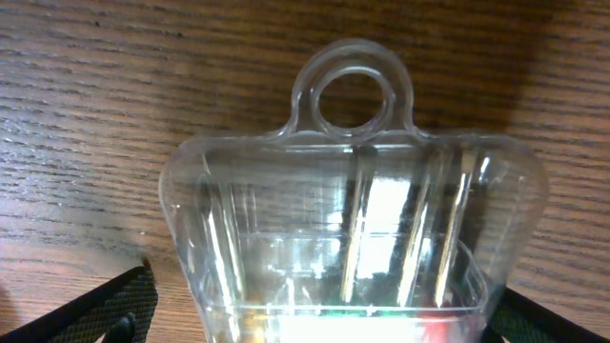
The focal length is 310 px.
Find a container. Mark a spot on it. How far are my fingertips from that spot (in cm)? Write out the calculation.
Where the fingertips would meet: pixel (301, 283), depth ≈ 9.5 cm
Container: pixel (350, 230), depth ≈ 8.4 cm
Forward = object depth - fingertip depth = 8.4 - 9.5 = -1.1 cm
Right of the fingertips ≈ 1.3 cm
Down from the fingertips ≈ -1.9 cm
Total distance = √(forward² + right² + down²) = √((-1.1)² + 1.3² + (-1.9)²) = 2.6 cm
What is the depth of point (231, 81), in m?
0.065
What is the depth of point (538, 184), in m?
0.077
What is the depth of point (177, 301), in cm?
10.5
